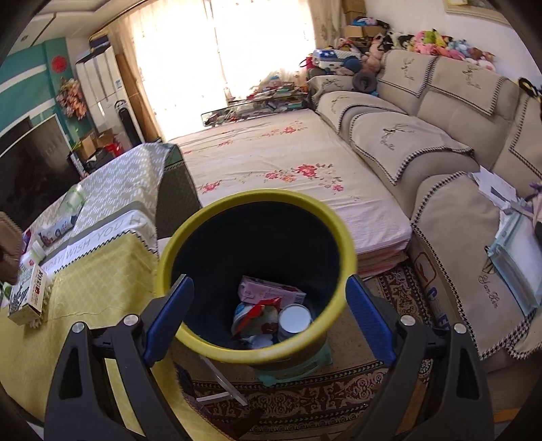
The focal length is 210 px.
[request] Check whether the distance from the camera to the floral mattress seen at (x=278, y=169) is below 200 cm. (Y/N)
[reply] Y
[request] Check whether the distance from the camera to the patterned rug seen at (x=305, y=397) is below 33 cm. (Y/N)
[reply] N
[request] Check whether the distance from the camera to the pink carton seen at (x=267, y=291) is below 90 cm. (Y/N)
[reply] Y
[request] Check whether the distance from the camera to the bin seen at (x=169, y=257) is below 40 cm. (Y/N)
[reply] Y
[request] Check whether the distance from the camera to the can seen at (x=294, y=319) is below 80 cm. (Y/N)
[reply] Y
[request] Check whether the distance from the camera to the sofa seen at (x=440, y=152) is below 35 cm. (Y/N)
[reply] N
